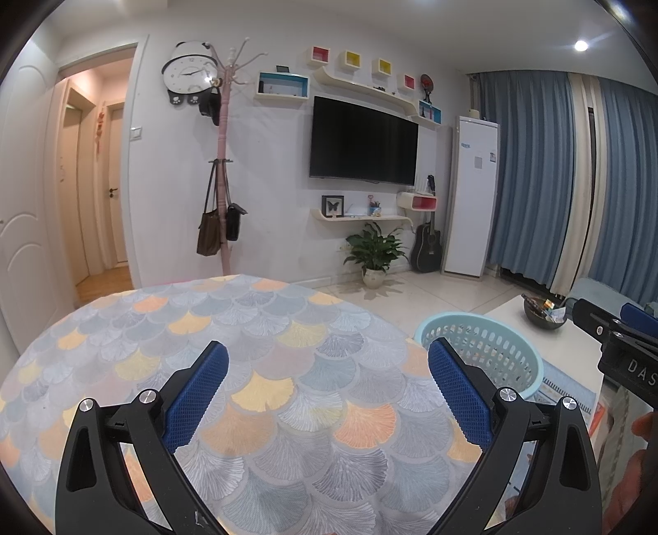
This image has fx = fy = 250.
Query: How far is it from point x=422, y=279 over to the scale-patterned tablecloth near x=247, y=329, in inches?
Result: 91.0 in
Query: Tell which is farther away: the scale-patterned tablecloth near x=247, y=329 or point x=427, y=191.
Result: point x=427, y=191
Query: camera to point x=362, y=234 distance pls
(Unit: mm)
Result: 2146 mm
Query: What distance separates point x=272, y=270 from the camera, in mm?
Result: 1876 mm
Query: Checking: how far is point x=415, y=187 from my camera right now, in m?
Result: 2.274 m
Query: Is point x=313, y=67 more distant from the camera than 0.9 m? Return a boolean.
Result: true
